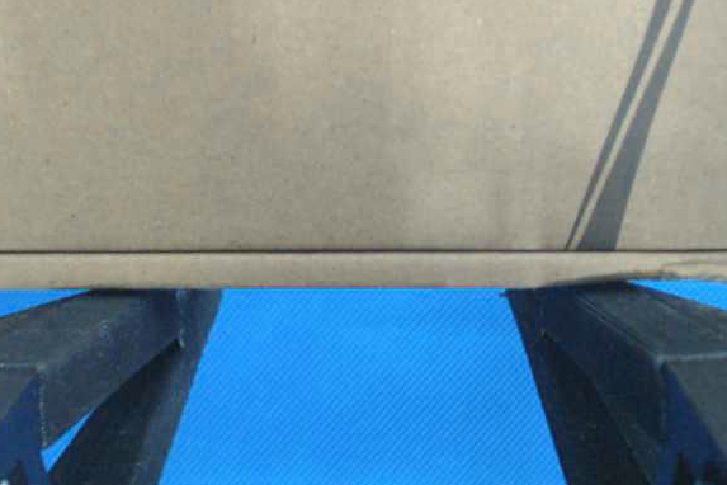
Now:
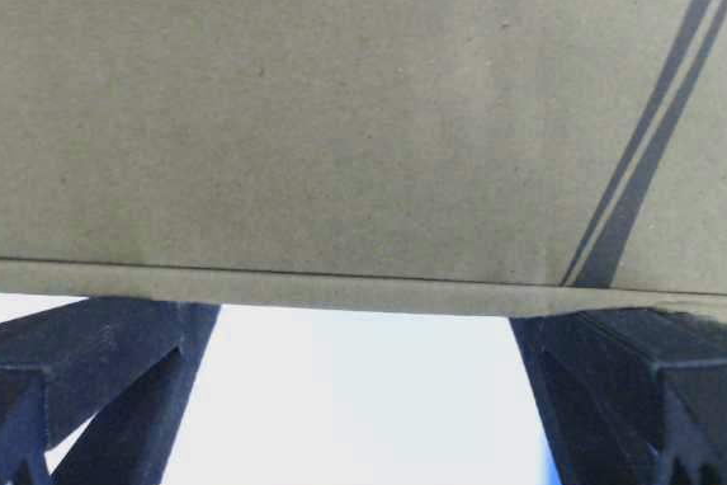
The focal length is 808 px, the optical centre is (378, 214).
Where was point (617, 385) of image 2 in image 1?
on the gripper
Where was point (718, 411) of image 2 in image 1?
on the gripper
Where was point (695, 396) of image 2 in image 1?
on the gripper
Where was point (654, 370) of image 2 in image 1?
on the gripper
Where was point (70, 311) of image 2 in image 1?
on the gripper
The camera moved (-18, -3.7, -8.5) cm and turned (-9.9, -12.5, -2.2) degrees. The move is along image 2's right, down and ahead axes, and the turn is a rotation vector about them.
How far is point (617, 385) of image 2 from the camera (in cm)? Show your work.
Same point in image 1: it moves with the camera, so can't triangulate
Depth by eye ≈ 9.9 cm
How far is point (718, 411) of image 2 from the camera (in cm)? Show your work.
Same point in image 1: it moves with the camera, so can't triangulate
Depth by eye ≈ 7.9 cm
